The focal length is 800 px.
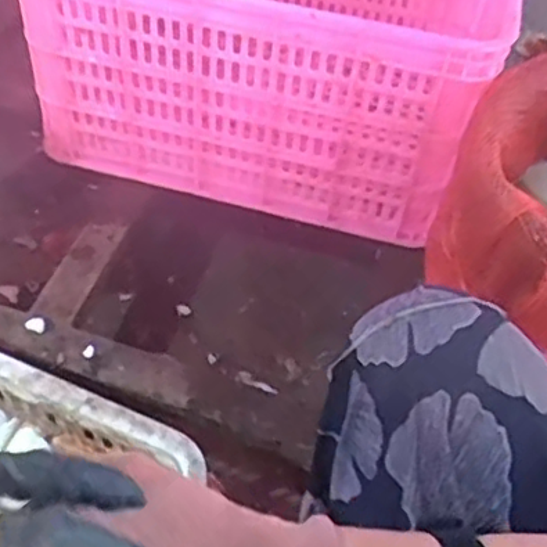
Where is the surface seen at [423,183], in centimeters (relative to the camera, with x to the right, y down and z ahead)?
(16.2, -9.8, 86.7)

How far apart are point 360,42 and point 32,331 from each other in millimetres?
440

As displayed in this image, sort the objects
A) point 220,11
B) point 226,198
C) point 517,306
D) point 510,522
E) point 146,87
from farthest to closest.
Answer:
point 226,198 → point 146,87 → point 220,11 → point 517,306 → point 510,522

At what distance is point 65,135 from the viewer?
3.078 ft

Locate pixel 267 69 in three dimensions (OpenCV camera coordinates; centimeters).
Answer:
(-0.5, -20.4, 78.9)

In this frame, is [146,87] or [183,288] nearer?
[146,87]

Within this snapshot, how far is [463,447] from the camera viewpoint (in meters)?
0.415

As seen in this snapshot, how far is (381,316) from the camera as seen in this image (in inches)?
17.71

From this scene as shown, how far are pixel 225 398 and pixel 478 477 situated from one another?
1.344ft

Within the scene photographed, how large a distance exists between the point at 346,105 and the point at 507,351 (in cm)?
42.4

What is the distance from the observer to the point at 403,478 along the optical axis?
42.5cm

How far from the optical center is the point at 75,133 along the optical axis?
36.75 inches

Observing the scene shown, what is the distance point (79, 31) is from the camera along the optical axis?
2.646ft

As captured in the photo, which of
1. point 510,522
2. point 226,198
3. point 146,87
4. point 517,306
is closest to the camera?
point 510,522

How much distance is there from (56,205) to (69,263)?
26.2cm

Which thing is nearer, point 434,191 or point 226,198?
point 434,191

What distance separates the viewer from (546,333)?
2.192ft

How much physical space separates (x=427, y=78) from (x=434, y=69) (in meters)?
0.012

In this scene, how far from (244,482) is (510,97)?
18.52 inches

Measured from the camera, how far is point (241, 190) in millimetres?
945

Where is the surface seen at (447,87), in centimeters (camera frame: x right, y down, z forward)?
(16.1, -17.2, 73.5)

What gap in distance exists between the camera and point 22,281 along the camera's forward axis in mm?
1007

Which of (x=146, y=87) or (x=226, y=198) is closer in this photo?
(x=146, y=87)
